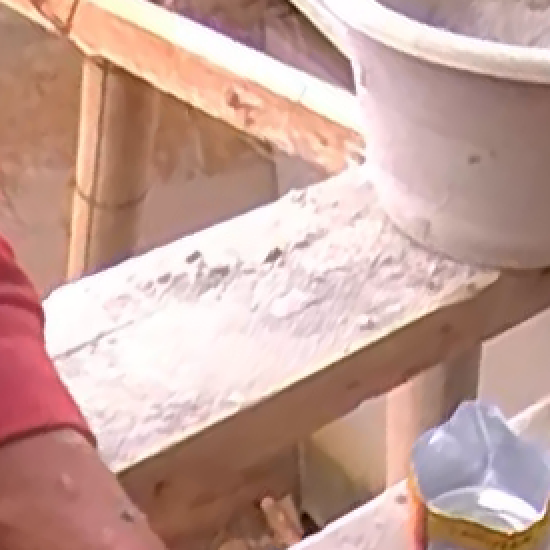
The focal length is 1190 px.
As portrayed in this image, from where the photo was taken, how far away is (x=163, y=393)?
0.627 m

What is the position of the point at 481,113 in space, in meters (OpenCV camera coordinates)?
(0.101, -0.079, 0.587)

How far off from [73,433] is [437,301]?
0.360 m

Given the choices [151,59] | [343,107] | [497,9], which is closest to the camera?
[497,9]

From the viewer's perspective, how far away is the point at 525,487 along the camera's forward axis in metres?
0.509

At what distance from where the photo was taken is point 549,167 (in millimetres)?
600

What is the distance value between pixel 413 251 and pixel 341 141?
25.5 centimetres

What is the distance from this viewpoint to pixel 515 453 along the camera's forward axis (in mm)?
500

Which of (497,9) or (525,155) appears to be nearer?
(525,155)

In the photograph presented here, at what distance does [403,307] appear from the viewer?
66.1 cm

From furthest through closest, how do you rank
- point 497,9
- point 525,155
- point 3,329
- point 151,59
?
point 151,59
point 497,9
point 525,155
point 3,329

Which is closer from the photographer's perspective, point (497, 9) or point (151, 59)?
point (497, 9)

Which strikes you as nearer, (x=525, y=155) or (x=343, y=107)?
(x=525, y=155)

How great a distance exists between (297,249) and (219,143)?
1768 millimetres

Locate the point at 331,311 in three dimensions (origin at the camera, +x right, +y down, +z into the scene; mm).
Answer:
(31, 20, 666)

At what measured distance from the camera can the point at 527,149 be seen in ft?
1.951

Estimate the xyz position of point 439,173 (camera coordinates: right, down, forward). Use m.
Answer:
(0.089, -0.055, 0.646)

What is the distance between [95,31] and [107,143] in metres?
0.299

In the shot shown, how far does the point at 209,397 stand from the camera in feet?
2.013

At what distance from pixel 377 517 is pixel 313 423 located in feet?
0.525

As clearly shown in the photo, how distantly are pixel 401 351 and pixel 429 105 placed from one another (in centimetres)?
13.8

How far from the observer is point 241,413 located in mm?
611

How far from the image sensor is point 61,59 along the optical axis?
2216 millimetres
